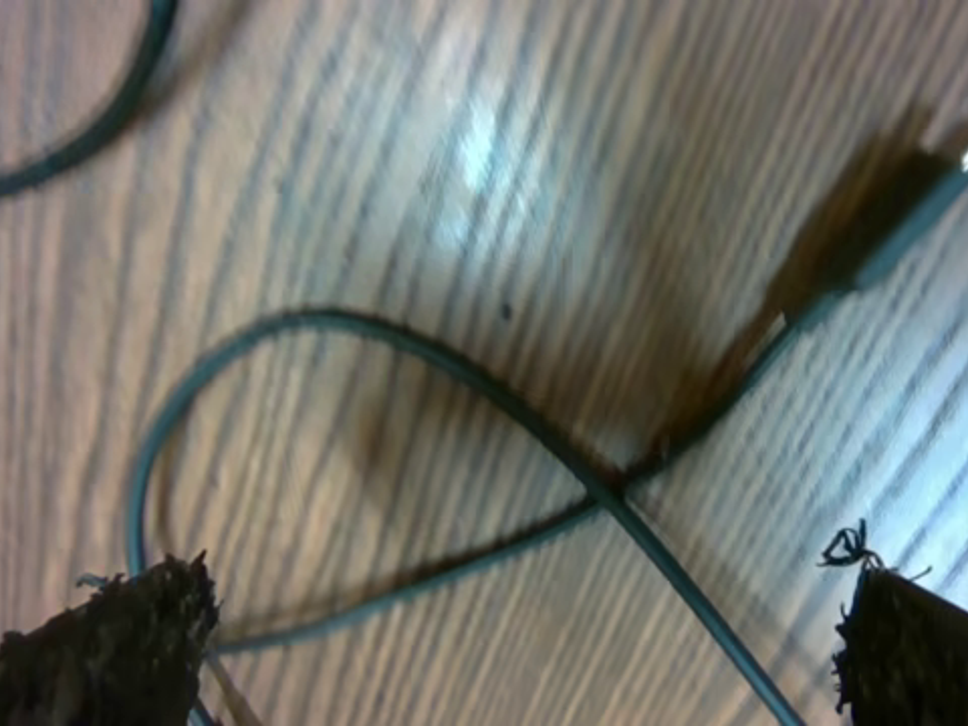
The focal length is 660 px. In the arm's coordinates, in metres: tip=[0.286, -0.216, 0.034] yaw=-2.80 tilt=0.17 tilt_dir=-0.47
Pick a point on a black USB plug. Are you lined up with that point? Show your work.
Black USB plug: at (906, 208)
Spot straight below the gripper: (558, 467)
Offset right in the image ≈ 0.058 m
Offset up in the image ≈ 0.054 m
Image right, in the arm's axes = (cos(yaw), sin(yaw)) = (cos(-2.80), sin(-2.80)) = (-0.942, -0.335)
Image up, in the arm's axes = (-sin(yaw), cos(yaw)) = (0.335, -0.942)
Move = offset right × image right + offset up × image up = 0.058 × (-0.942, -0.335) + 0.054 × (0.335, -0.942) = (-0.037, -0.070) m
Target = tip + move = (0.286, -0.216) + (-0.037, -0.070) = (0.249, -0.286) m
Distance to move = √((-0.037)² + (-0.070)²) = 0.079 m
Lined up (within 0.02 m)? 0.079 ≥ 0.02, so no
